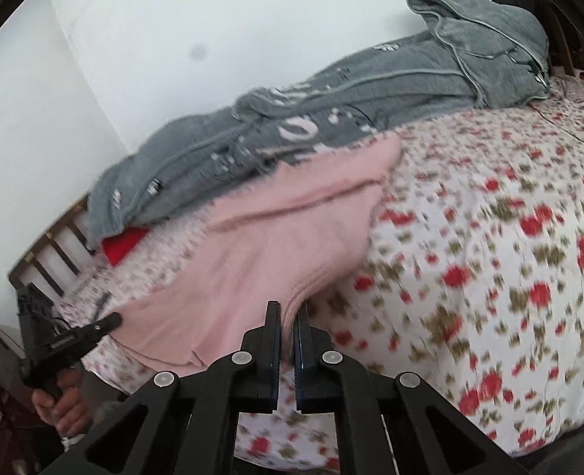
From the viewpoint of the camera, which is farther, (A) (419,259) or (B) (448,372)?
(A) (419,259)

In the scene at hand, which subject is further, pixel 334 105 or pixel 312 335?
pixel 334 105

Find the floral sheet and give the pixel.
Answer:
(504, 253)

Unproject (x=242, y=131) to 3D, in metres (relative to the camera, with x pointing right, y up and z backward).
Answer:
(-0.140, 0.304, -0.662)

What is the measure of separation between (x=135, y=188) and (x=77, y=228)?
1.518ft

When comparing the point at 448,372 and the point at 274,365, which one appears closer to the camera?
the point at 274,365

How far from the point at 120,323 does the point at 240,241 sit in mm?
220

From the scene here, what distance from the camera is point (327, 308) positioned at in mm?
207

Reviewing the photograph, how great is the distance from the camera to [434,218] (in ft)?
0.710

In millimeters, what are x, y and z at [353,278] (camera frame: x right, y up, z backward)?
(54, -36, -215)

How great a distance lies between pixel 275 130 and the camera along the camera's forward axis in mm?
598

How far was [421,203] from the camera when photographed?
24.4 cm

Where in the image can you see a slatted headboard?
[50,253]

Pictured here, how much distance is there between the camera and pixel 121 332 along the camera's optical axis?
26.4 centimetres

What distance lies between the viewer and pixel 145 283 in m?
0.490

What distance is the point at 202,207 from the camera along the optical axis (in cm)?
75.3

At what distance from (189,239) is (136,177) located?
1.415 feet

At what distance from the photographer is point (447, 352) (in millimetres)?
133

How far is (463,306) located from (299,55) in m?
0.934
